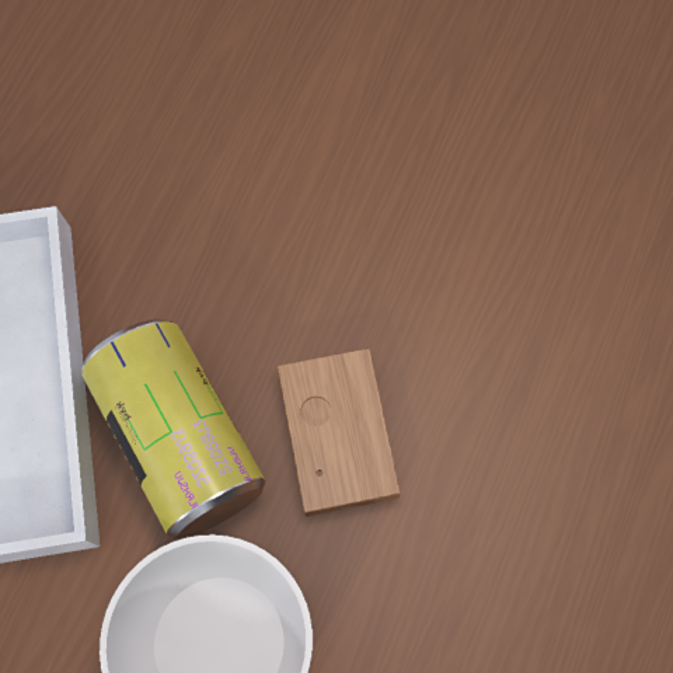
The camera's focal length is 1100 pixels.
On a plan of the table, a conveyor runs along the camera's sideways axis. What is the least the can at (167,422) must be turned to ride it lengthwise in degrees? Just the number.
60
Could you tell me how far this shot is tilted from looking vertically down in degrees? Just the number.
17
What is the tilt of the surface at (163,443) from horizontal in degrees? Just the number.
13
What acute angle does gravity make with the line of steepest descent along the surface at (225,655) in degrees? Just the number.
90
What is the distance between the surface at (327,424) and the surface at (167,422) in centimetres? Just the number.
10.3
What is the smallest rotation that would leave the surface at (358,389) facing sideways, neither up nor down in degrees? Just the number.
90
